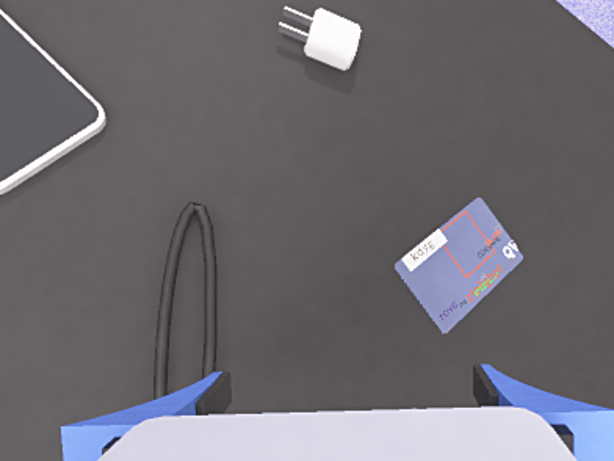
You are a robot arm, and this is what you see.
Operator: From the card near <459, 264>, how far is the plug near <325, 36>?
Robot: about 17 cm
Operator: Which lies at the greater depth: the card near <459, 264> or the point at <30, 137>?
Robot: the card near <459, 264>
Operator: What distance separates the plug near <325, 36> from the camera?
Robot: about 28 cm
Operator: How much distance separates the camera from the point at <5, 358>?
Robot: about 23 cm
Operator: How far does the point at <46, 289> lie from the point of view of this shot?
Robot: about 24 cm
Operator: The point at <480, 154> is less than 20 cm from camera, true? Reply YES or NO.
Robot: NO
